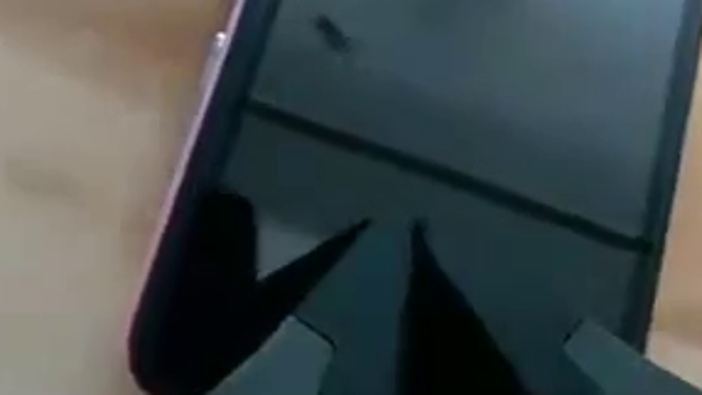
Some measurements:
sensor-to-flat black phone seen at (492, 28) distance: 12.8 cm.
the spot at (420, 163) distance from lens: 12.2 cm.
farthest of the spot at (153, 116) and the spot at (479, 300): The spot at (153, 116).
camera range to the spot at (467, 104): 12.5 cm.
more distant: the spot at (587, 381) or the spot at (153, 278): The spot at (153, 278).
